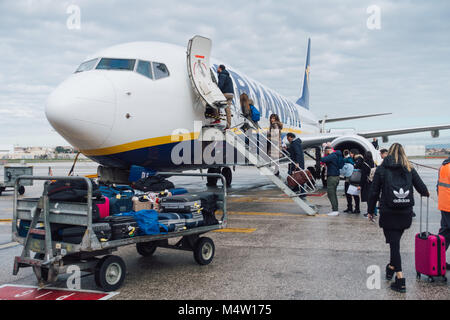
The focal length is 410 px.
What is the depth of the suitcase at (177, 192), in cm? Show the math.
Opposite edges: (170, 192), (187, 190)
Real span ~ 28.2 cm
Span in pixels = sqrt((187 - 170)**2 + (192 - 190)**2) = 17 px
Depth = focal length * real span / span in pixels = 410 * 28.2 / 17 = 680.1 cm
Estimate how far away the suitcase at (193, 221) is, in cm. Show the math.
Opposite edges: (184, 219), (203, 219)
Real span ~ 25.0 cm
Span in pixels = 203 - 184 = 19 px
Depth = focal length * real span / span in pixels = 410 * 25.0 / 19 = 539.5 cm
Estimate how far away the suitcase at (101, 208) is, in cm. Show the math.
Opposite edges: (101, 195), (101, 218)
Real span ~ 29.4 cm
Span in pixels = 218 - 195 = 23 px
Depth = focal length * real span / span in pixels = 410 * 29.4 / 23 = 524.1 cm
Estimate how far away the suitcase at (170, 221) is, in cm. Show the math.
Opposite edges: (158, 221), (185, 221)
Real span ~ 32.7 cm
Span in pixels = 185 - 158 = 27 px
Depth = focal length * real span / span in pixels = 410 * 32.7 / 27 = 496.6 cm
